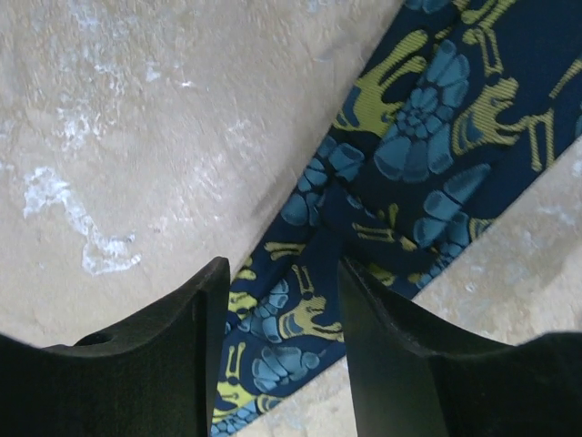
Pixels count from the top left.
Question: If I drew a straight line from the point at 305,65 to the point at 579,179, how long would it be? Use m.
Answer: Approximately 0.100 m

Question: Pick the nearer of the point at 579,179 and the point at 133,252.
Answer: The point at 579,179

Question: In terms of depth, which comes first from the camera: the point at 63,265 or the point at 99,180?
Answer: The point at 99,180

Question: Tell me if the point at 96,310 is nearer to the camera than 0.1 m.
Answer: No

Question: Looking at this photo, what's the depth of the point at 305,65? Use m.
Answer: Approximately 0.131 m

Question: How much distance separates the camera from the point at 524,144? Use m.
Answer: Approximately 0.124 m

